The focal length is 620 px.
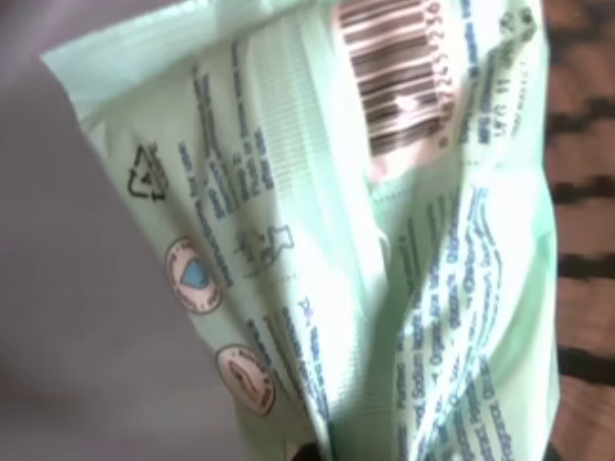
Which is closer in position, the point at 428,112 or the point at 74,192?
the point at 428,112

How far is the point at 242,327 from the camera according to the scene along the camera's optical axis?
8.5cm

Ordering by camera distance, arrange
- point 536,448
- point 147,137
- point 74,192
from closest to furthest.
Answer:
1. point 536,448
2. point 147,137
3. point 74,192

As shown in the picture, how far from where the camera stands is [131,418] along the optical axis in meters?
0.31

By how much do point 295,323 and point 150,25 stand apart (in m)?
0.04

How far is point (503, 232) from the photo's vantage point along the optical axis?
0.254ft

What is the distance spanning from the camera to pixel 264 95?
3.21 inches

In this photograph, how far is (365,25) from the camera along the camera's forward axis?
8.2 centimetres

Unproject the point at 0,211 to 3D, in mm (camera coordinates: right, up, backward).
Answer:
(-137, 8, -305)

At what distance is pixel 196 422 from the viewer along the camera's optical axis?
316mm

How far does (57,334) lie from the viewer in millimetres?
306

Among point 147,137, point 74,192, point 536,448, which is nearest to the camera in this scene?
point 536,448

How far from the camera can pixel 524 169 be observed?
79 millimetres

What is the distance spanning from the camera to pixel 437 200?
0.08m

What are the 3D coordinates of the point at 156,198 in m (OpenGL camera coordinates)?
(-0.020, 0.004, -0.089)

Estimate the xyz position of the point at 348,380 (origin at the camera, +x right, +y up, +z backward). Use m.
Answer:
(0.005, -0.019, -0.079)

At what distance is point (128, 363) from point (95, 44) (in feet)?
0.81

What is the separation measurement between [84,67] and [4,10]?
0.812 feet

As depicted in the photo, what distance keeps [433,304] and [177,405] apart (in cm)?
26.3

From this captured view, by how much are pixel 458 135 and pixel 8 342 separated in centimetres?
27.6

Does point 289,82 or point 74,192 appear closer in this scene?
point 289,82
